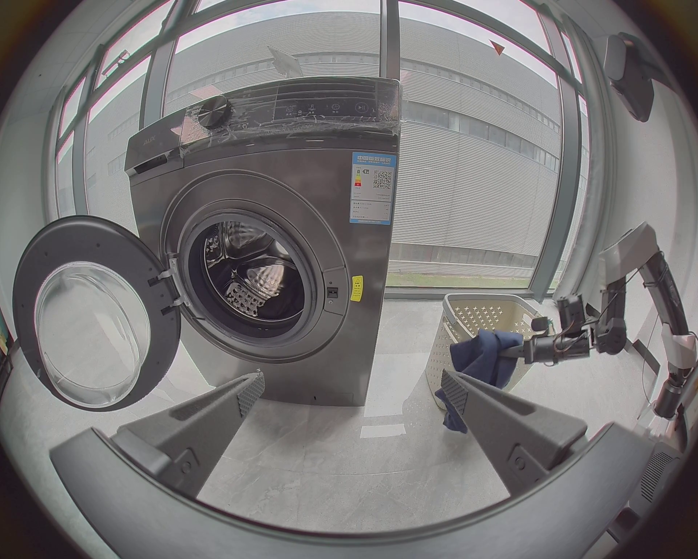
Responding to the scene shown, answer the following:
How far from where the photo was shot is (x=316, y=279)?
35.3cm

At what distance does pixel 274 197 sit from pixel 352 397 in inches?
22.90

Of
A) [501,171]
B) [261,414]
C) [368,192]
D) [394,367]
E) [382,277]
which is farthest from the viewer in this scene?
[501,171]

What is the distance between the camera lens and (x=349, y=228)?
301mm

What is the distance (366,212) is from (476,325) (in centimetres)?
66.0

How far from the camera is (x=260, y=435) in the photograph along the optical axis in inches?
18.01

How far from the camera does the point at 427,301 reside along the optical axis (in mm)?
1196

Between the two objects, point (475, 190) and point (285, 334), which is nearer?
point (285, 334)

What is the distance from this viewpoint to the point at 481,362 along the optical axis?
0.358 meters

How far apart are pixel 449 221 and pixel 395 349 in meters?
0.835

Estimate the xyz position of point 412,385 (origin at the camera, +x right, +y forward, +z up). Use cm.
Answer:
(24.7, 65.7, -41.2)

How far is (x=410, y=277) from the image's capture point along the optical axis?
4.058 ft

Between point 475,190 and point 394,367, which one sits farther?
point 475,190

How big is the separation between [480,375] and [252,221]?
574 mm

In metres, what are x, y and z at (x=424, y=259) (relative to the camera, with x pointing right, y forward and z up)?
(0.492, 1.179, 0.133)

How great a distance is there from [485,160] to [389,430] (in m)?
1.468

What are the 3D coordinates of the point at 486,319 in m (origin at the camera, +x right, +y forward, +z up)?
(0.540, 0.634, -0.157)

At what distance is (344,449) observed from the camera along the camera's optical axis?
0.446 metres

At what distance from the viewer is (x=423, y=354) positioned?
0.801 metres

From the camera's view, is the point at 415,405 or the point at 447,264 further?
the point at 447,264

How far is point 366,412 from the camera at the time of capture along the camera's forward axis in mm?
560

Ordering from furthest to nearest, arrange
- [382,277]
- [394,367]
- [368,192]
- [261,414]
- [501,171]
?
1. [501,171]
2. [394,367]
3. [261,414]
4. [382,277]
5. [368,192]

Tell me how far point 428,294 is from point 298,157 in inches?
45.79
